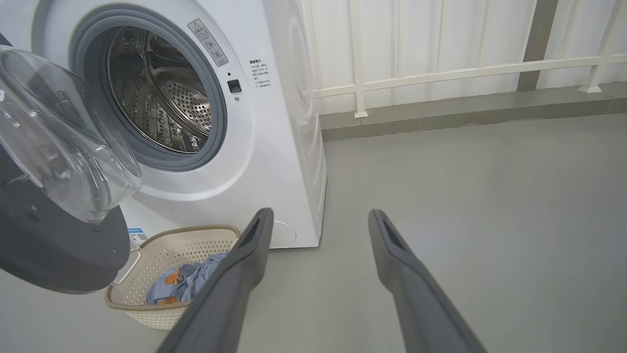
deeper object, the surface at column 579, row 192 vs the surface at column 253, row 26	surface at column 579, row 192
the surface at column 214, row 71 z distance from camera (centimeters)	44.5
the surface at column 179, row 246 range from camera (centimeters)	66.2
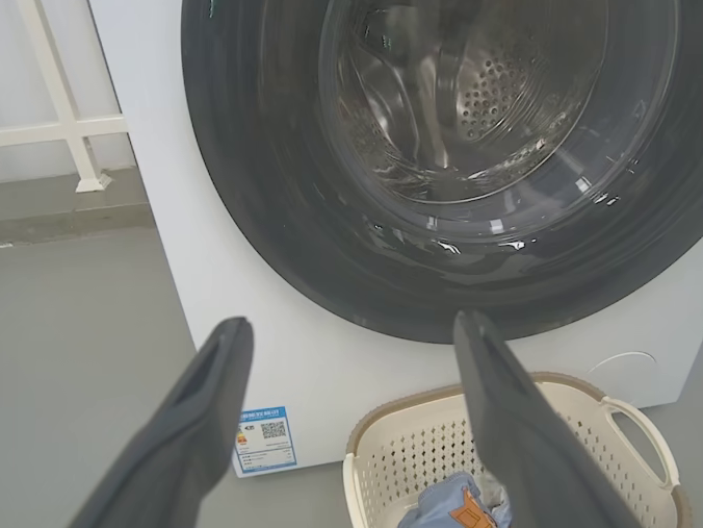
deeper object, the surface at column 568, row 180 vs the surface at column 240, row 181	surface at column 568, row 180
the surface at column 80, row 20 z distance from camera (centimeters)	102.3
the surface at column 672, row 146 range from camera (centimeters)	43.8
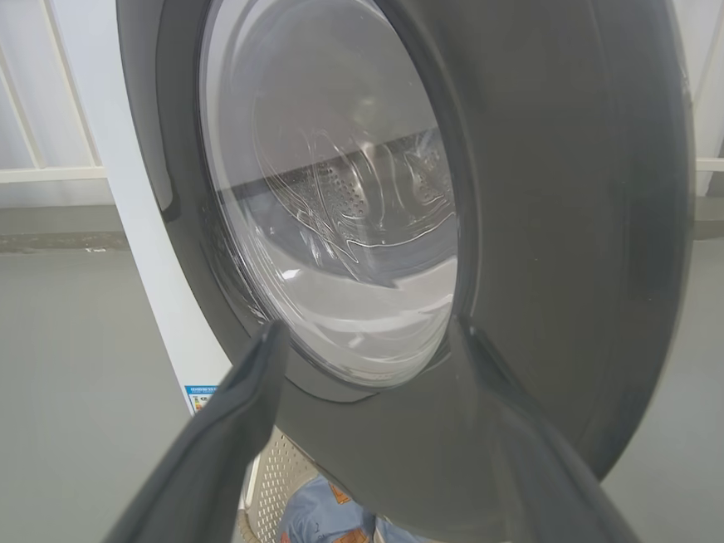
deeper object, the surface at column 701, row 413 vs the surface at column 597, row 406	surface at column 701, row 413
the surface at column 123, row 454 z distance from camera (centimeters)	67.1
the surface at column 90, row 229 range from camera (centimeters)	126.9
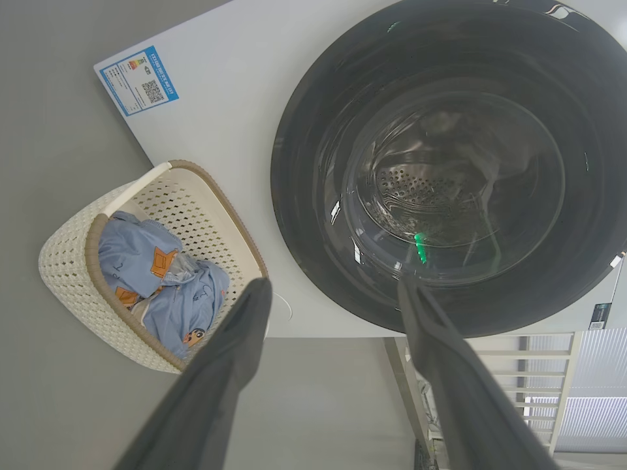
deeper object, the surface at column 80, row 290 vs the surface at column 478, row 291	surface at column 478, row 291
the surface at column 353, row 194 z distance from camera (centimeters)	49.4
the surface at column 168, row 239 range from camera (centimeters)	48.2
